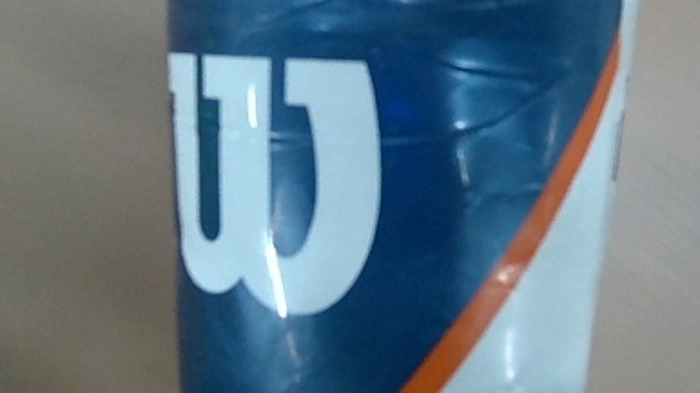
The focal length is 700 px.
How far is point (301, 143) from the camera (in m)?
0.084
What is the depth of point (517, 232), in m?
0.088
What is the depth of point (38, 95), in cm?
25.8
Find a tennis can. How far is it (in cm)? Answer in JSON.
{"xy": [403, 37], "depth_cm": 8.1}
